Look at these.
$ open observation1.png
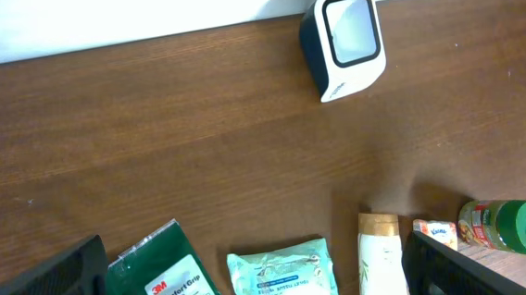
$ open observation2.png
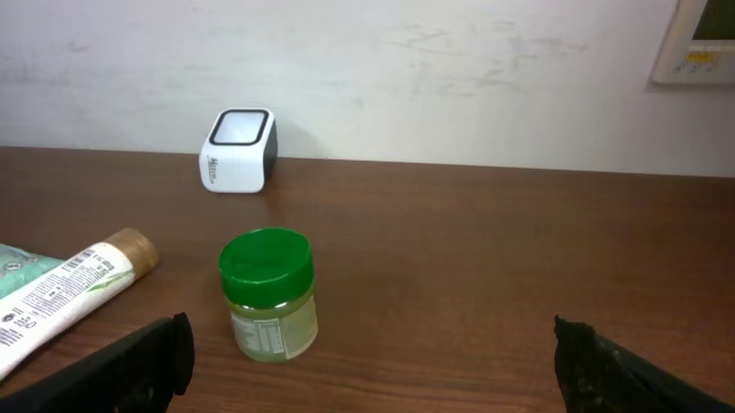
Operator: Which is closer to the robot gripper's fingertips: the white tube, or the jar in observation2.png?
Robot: jar
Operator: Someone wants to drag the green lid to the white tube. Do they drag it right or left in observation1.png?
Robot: left
